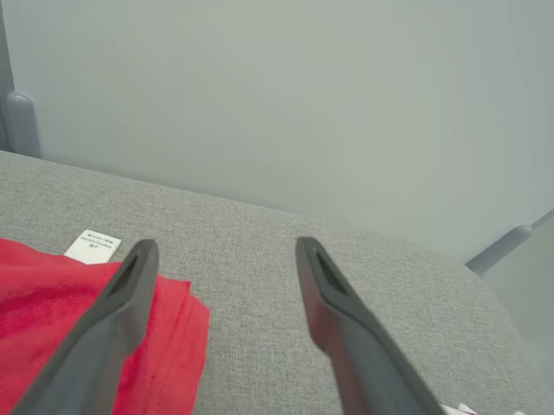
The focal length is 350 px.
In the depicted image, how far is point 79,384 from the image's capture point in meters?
0.056

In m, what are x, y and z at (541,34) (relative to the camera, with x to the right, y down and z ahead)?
(0.311, -0.205, 0.472)

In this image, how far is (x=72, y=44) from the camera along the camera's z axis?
0.401 meters

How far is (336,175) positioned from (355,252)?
0.299 meters

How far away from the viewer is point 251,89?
0.480 m

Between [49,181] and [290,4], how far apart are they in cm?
32.4

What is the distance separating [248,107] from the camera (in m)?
0.502

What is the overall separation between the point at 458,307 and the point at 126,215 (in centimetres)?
29.4

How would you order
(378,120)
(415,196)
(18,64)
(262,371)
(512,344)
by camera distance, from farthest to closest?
(415,196)
(378,120)
(18,64)
(512,344)
(262,371)

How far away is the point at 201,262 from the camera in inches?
9.52

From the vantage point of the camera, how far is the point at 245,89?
0.479 meters

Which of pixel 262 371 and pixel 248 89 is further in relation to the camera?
pixel 248 89

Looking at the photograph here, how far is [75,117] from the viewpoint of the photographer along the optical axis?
18.73 inches

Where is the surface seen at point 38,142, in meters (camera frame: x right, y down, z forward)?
(-0.376, -0.106, 0.505)

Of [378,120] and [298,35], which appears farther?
[378,120]

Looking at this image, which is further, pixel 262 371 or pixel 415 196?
pixel 415 196

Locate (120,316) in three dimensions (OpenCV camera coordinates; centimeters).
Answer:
(-3.4, 2.4, 7.2)

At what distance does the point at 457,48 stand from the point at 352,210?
286mm

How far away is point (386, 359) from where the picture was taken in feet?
0.241

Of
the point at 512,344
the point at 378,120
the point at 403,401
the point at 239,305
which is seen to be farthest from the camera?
the point at 378,120

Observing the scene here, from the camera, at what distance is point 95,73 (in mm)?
431

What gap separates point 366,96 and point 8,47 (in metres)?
0.470

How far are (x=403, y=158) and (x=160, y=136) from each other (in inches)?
14.90
